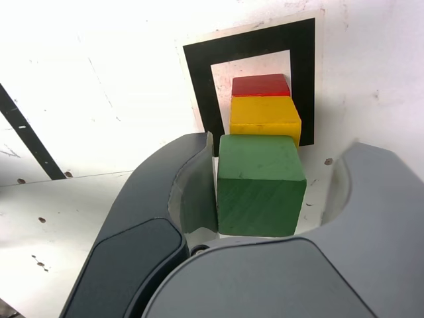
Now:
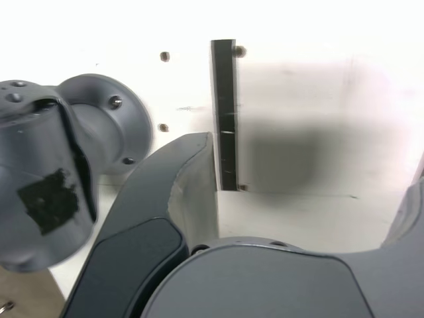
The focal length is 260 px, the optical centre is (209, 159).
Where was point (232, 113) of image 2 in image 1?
[14, 109]
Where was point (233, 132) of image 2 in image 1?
[26, 126]
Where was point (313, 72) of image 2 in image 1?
[53, 57]
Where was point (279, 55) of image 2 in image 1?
[15, 46]
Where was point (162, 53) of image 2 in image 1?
out of view
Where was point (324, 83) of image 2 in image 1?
[70, 66]
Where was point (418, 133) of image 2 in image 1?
[179, 97]
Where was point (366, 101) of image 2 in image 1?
[115, 76]
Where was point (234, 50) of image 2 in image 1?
out of view
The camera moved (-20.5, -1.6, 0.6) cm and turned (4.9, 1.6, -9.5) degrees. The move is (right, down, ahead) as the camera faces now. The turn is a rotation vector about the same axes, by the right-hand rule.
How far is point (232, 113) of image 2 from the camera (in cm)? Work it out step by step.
In image 1: (14, 109)
Lens distortion: small
Corrected for the turn = (14, 109) rotated by (-4.9, -1.6, 9.5) degrees = (15, 99)
Shift in x = 15 - 232 = -217 px
Pixels from centre = 15 - 209 = -194 px
Depth = (focal length × move right - pixels from centre × move ahead) / shift = (260 × (-20.5) - (-194) × 0.6) / (-217) = (-5330 - (-116.4)) / (-217) = -5213.6 / (-217) = 24.0 cm
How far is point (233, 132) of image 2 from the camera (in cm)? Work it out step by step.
In image 1: (26, 126)
Lens distortion: small
Corrected for the turn = (26, 126) rotated by (-4.9, -1.6, 9.5) degrees = (24, 117)
Shift in x = 24 - 233 = -209 px
Pixels from centre = 24 - 209 = -185 px
Depth = (focal length × move right - pixels from centre × move ahead) / shift = (260 × (-20.5) - (-185) × 0.6) / (-209) = (-5330 - (-111)) / (-209) = -5219 / (-209) = 25.0 cm
